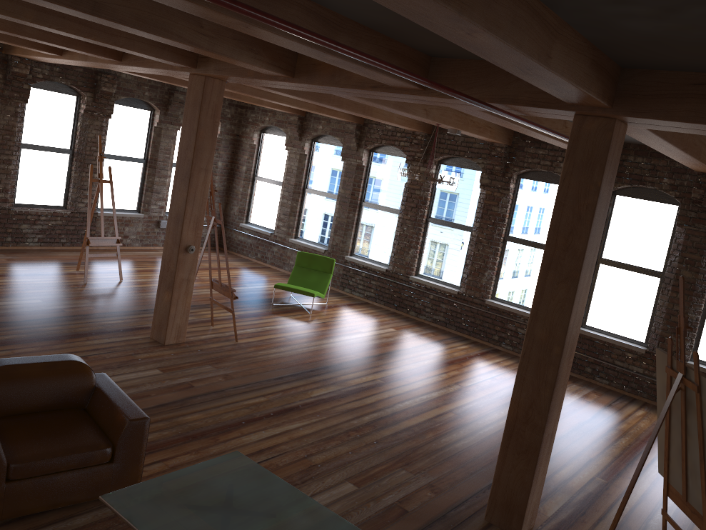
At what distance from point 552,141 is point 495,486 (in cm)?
434

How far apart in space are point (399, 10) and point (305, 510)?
103 inches

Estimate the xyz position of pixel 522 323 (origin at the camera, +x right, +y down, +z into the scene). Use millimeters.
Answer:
(2574, 882, 9663)

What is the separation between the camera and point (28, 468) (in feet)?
12.5

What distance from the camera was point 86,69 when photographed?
34.8 feet

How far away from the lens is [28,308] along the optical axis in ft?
25.3

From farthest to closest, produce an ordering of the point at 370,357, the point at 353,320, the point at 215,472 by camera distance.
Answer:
the point at 353,320
the point at 370,357
the point at 215,472

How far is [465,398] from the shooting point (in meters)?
7.43

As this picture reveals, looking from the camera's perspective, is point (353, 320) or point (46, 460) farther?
point (353, 320)

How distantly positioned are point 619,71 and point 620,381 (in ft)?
19.4

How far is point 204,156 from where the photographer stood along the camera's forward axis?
7.07 meters

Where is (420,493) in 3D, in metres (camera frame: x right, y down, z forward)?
(0.53, 1.80, 5.11)

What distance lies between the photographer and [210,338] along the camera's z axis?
7.88m

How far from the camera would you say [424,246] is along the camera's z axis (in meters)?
10.9

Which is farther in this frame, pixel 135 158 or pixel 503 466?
pixel 135 158

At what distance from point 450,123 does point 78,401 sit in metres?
5.61

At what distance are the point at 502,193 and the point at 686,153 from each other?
3.90 m

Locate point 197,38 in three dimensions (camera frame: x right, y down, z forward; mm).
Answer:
(-1232, -1793, 4928)

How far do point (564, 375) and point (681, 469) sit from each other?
0.96 metres

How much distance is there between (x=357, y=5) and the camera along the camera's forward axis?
3.69 m

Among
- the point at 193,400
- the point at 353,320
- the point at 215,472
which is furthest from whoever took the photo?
the point at 353,320

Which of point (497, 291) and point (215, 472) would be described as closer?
point (215, 472)

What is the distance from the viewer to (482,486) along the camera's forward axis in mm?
5419
